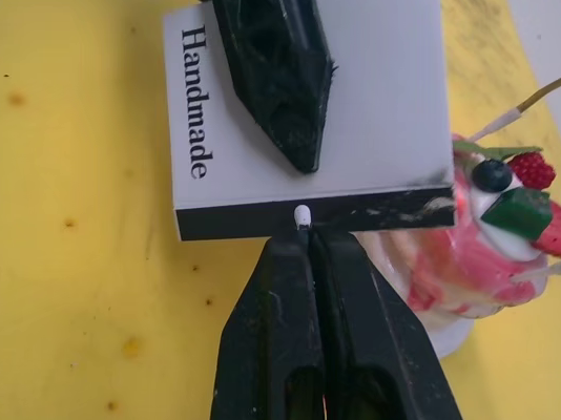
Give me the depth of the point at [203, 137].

12.8 centimetres

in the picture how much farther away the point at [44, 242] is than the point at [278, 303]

8.2 centimetres

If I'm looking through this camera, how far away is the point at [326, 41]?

11.2 centimetres

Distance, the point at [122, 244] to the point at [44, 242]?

2.8 centimetres

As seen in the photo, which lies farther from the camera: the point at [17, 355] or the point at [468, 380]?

the point at [468, 380]

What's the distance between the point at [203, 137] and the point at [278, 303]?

7.5 centimetres

